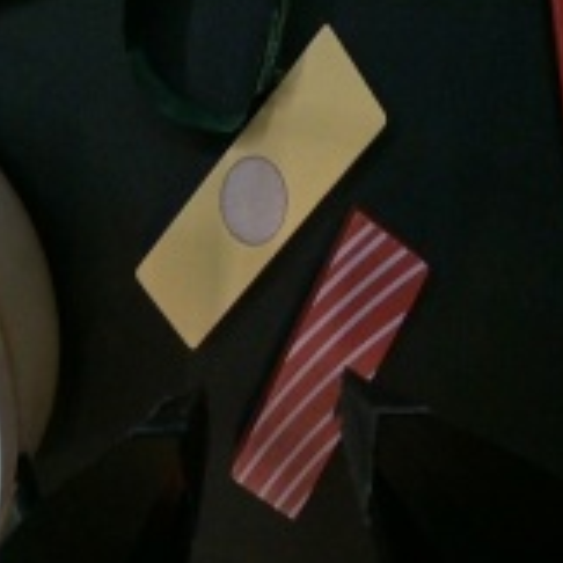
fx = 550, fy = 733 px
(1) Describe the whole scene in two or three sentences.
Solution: Two flat, slanted pieces lie on a dark surface: a pale yellow one with a greyish oval, and a red one with light stripes. Black gripper fingers reach in from the bottom, with the red piece between them. A dark green curved strip is at the top, a pale rounded object is at the left edge, and a bit of something red shows at the top right.
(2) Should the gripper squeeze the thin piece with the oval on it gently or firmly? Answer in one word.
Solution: Gently
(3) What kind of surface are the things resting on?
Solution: A plain, dark, nearly black surface
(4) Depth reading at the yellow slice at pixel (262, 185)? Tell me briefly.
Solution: Close to 0.160 m.
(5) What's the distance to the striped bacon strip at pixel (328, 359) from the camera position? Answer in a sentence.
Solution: The camera is 0.170 m from the striped bacon strip at pixel (328, 359).
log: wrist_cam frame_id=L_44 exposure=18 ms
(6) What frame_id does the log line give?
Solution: L_44
